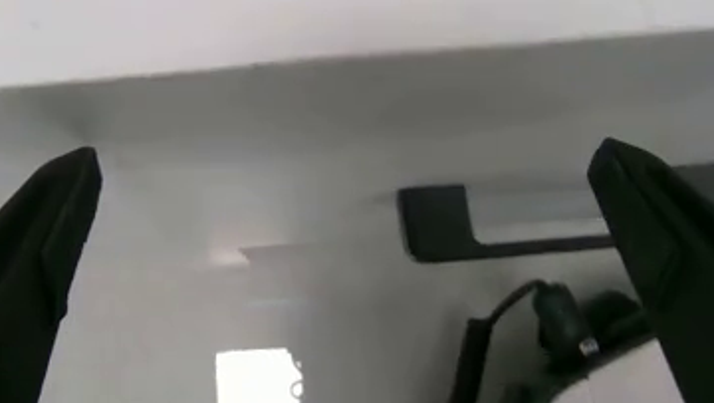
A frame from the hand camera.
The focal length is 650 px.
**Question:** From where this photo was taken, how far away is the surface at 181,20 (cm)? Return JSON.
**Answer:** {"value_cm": 11.1}

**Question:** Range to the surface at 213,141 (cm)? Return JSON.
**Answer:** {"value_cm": 14.6}

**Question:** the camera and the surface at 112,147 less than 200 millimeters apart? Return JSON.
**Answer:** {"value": true}

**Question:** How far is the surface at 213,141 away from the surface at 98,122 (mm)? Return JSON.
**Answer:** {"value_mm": 27}

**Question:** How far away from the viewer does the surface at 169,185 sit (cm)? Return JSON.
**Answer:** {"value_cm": 17.5}

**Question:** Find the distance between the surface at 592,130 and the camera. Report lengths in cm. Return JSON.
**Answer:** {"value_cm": 16.2}

